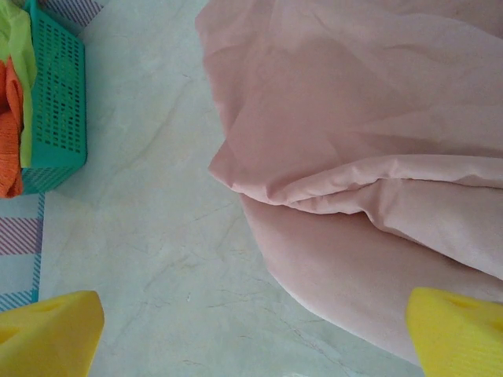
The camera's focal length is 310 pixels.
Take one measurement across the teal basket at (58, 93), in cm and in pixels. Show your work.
Actual span ≈ 32.7 cm
Edge pixels: (53, 188), (56, 22)
Span in the image = √((56 − 53)² + (188 − 22)²) = 166 px
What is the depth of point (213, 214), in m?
0.348
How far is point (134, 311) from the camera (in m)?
0.427
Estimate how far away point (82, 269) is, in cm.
54.5
